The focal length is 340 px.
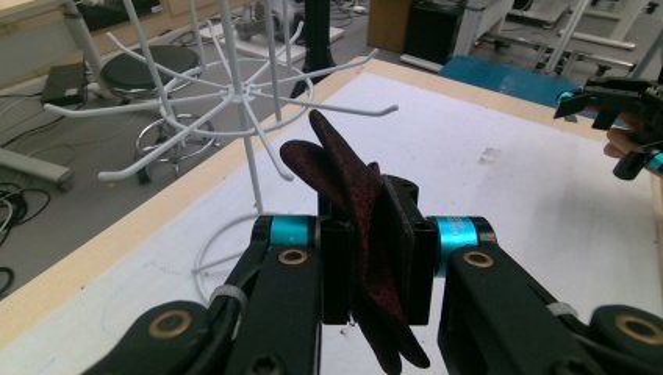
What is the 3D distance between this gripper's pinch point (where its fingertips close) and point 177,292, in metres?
0.298

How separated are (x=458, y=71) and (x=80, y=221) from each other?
1.792 m

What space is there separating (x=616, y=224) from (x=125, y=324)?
56.5cm

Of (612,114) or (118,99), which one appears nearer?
(612,114)

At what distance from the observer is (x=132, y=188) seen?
4.568 ft

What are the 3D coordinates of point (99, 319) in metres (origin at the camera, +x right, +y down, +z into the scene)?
(-0.221, 0.125, 0.320)

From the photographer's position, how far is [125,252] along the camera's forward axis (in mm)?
392

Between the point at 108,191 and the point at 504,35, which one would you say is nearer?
the point at 108,191

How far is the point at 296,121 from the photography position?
22.26 inches

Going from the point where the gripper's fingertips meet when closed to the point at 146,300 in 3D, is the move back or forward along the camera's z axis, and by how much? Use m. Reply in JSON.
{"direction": "forward", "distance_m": 0.222}

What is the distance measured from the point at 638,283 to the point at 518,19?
123.88 inches

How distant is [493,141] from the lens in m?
0.540

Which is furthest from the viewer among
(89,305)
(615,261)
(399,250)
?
(615,261)

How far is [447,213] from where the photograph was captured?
0.427m

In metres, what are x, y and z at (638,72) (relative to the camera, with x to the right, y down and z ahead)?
(1.347, -0.505, 1.480)

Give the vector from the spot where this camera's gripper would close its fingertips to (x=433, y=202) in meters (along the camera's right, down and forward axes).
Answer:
(0.123, 0.012, 0.326)

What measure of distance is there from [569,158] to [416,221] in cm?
55.1

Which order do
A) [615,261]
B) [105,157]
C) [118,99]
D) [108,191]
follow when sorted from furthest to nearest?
[118,99], [105,157], [108,191], [615,261]

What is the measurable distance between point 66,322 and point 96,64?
5.889 feet

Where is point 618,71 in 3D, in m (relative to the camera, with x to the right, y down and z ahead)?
(1.823, -0.742, 2.142)

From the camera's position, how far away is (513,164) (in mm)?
499

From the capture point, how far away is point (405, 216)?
84 mm

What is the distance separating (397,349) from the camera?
3.47 inches

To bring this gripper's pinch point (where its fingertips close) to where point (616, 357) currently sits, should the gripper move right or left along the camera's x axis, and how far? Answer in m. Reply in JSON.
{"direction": "right", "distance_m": 0.033}

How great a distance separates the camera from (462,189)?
1.504 ft

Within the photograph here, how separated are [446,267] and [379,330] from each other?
0.078 feet

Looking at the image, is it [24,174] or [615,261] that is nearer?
[615,261]
